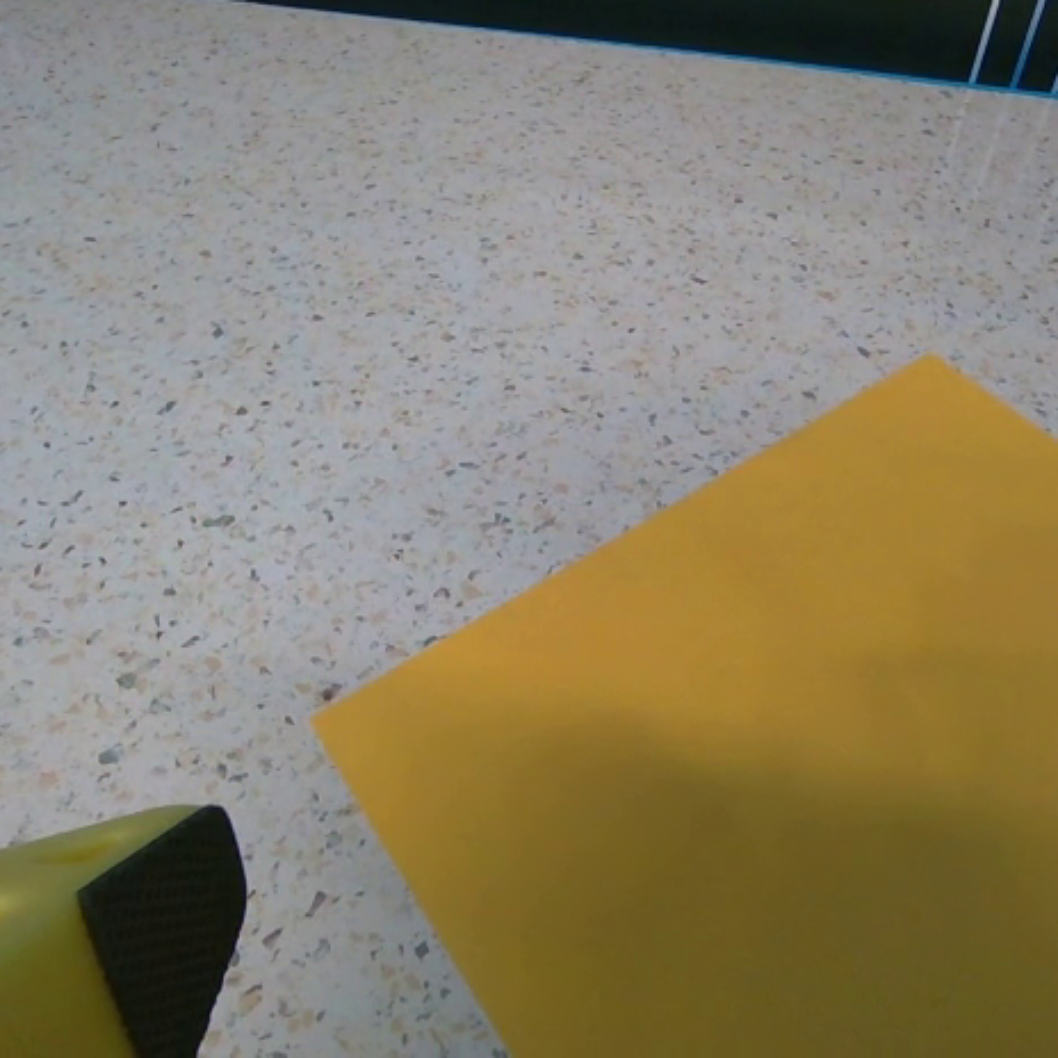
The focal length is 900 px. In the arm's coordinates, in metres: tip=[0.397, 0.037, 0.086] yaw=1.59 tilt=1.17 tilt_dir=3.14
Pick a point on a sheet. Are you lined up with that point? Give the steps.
Sheet: pixel (881, 717)
Going straight down, the gripper lands at: (646, 1020)
Gap right in the image ~ 0.049 m
Gap up in the image ~ 0.058 m
Image right, in the arm's axes = (cos(yaw), sin(yaw)) = (cos(1.59), sin(1.59)) = (-0.019, 1.000)
Image up, in the arm's axes = (-sin(yaw), cos(yaw)) = (-1.000, -0.019)
Move = gap right * image right + gap up * image up = 0.049 * (-0.019, 1.000) + 0.058 * (-1.000, -0.019) = (-0.059, 0.048) m
Target = tip + move = (0.397, 0.037) + (-0.059, 0.048) = (0.338, 0.085) m
Length of the move = sqrt((-0.059)**2 + 0.048**2) = 0.076 m
Lined up (within 0.02 m)? 0.076 >= 0.02, so no
